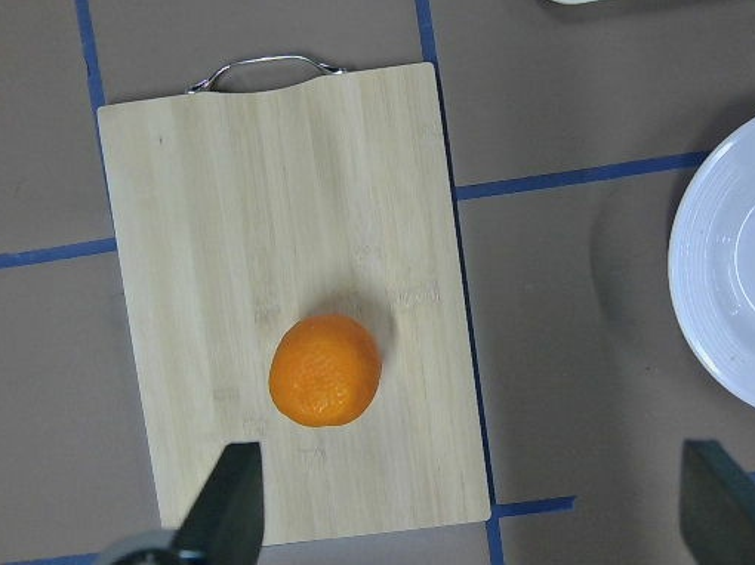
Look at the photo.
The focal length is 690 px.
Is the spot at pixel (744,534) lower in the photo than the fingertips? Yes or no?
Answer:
yes
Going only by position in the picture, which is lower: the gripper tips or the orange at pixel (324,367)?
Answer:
the gripper tips
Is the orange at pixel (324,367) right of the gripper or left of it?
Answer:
left
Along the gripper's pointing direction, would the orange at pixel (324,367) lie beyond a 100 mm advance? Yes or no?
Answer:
yes
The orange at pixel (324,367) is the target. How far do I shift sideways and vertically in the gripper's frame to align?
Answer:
left 68 mm, down 67 mm
